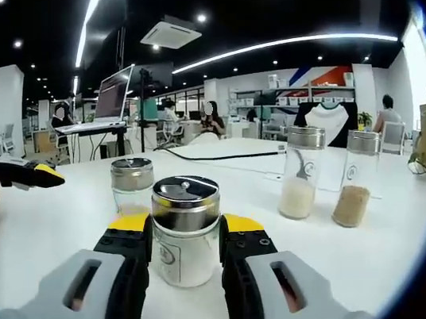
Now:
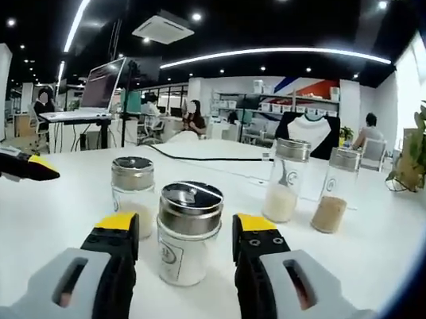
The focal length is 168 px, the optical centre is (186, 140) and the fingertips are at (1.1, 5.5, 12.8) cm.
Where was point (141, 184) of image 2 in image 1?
[141, 183]
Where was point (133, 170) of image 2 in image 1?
[130, 169]
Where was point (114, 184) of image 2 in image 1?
[114, 186]
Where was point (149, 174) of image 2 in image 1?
[148, 172]
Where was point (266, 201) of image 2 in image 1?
[282, 196]
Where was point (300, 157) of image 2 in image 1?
[314, 144]
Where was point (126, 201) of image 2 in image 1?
[128, 202]
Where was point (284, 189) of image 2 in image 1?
[302, 182]
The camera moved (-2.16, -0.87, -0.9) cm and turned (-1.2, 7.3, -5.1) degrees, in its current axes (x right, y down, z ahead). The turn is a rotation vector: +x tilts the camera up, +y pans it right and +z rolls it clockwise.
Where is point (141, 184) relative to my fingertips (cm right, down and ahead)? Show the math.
Same point in image 1: (141, 183)
Lens distortion: small
Corrected for the turn = (141, 183) rotated by (1.2, -7.3, 5.1) degrees = (114, 176)
Disparity in x = 114 - 141 = -27 px
Pixels from centre = 114 - 186 = -72 px
Depth = (focal length * move right - pixels from centre * move ahead) / disparity = (168 * (-2.16) - (-72) * (-0.9)) / (-27) = (-362.88 - 64.8) / (-27) = -427.68 / (-27) = 15.8 cm
Right of the camera ≈ -4.5 cm
Down from the camera ≈ 4.4 cm
From the fingertips = (right, down, depth) - fingertips = (-4.5, 4.4, 15.8) - (1.1, 5.5, 12.8) = (-5.6, -1.1, 3.0) cm
Between the fingers? no
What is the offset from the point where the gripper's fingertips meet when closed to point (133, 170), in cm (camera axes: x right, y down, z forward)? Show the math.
Same point in image 1: (130, 169)
Lens distortion: small
Corrected for the turn = (130, 169) rotated by (1.2, -7.3, 5.1) degrees = (103, 161)
Disparity in x = 103 - 133 = -30 px
Pixels from centre = 103 - 186 = -83 px
Depth = (focal length * move right - pixels from centre * move ahead) / disparity = (168 * (-2.16) - (-83) * (-0.9)) / (-30) = (-362.88 - 74.7) / (-30) = -437.58 / (-30) = 14.6 cm
Right of the camera ≈ -4.8 cm
Down from the camera ≈ 2.7 cm
From the fingertips = (right, down, depth) - fingertips = (-4.8, 2.7, 14.6) - (1.1, 5.5, 12.8) = (-5.9, -2.8, 1.8) cm
Between the fingers? no
